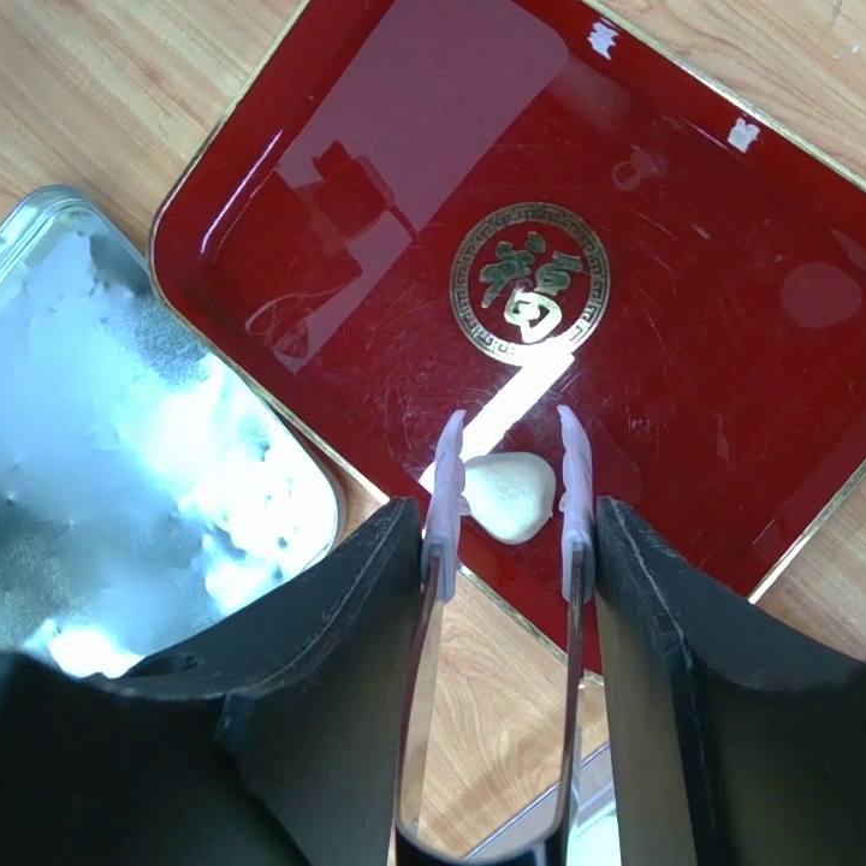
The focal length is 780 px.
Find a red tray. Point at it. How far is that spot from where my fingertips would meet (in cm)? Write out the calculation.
Where the fingertips would meet: at (501, 519), depth ≈ 14.9 cm
Red tray: at (469, 154), depth ≈ 27.0 cm
Ahead = object depth − fingertip depth = 27.0 − 14.9 = 12.1 cm
Right of the fingertips ≈ -1.2 cm
Down from the fingertips ≈ -11.3 cm
Total distance = √(ahead² + right² + down²) = √(12.1² + (-1.2)² + (-11.3)²) = 16.6 cm
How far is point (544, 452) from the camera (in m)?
0.260
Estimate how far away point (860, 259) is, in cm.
24.0
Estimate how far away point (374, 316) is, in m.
0.275
